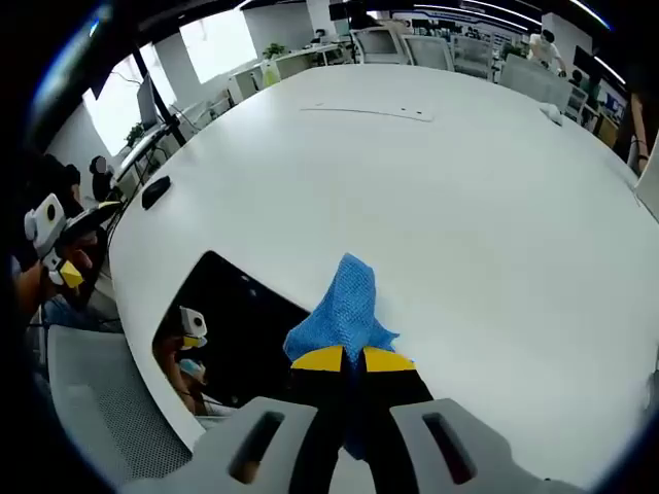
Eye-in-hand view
Which of the spot at column 497, row 354 and the spot at column 429, row 155 is at the greater distance from the camera?
[A] the spot at column 497, row 354
[B] the spot at column 429, row 155
[B]
what depth is the spot at column 384, row 185 at
[A] 377 mm
[B] 241 mm
[B]
Judging by depth only, is the spot at column 285, row 198 nearer to the viewer than the spot at column 407, row 263?
[A] Yes
[B] No
[B]
Judging by depth only, is the spot at column 306, row 142 nearer to the viewer than the spot at column 470, row 298?
[A] No
[B] Yes
[A]
Find the distance between the spot at column 407, row 263 and the spot at column 306, row 142.
[A] 270 mm
[B] 139 mm
[C] 526 mm
[D] 1025 mm
[A]
